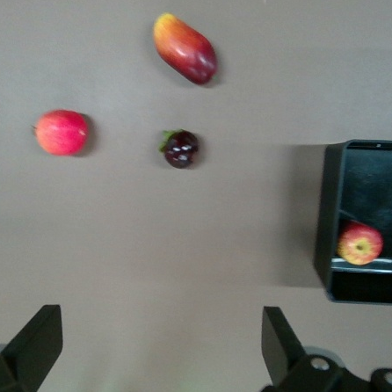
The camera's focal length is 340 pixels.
How far across, left or right, is the box @ 325,208 from the jaws? A rough figure will do.
=> right 236 mm
